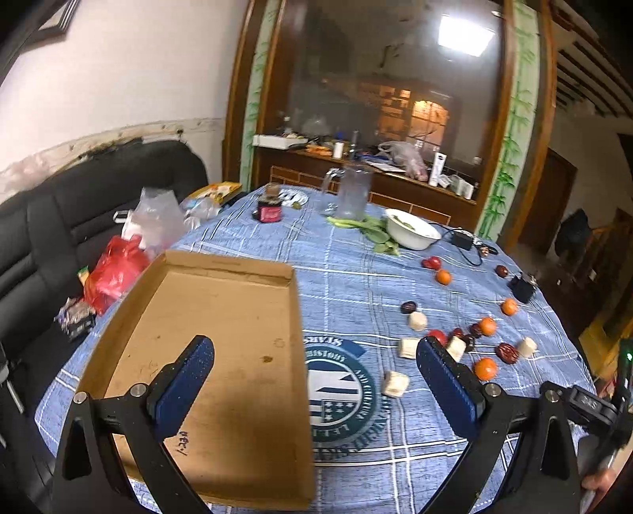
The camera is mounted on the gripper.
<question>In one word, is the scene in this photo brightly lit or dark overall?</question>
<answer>Bright</answer>
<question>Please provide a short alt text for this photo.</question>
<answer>Gripper above a cluttered cloth-covered table</answer>
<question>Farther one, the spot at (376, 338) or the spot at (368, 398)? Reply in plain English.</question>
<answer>The spot at (376, 338), I'd say.</answer>
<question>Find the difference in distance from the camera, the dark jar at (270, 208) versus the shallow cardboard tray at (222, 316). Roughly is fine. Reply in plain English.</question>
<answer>That's about 24cm.</answer>
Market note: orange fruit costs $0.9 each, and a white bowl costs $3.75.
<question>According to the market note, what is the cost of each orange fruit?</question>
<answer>Each orange fruit costs $0.9.</answer>
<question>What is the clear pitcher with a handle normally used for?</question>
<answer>Holding and pouring drinks</answer>
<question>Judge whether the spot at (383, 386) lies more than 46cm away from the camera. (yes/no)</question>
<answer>No</answer>
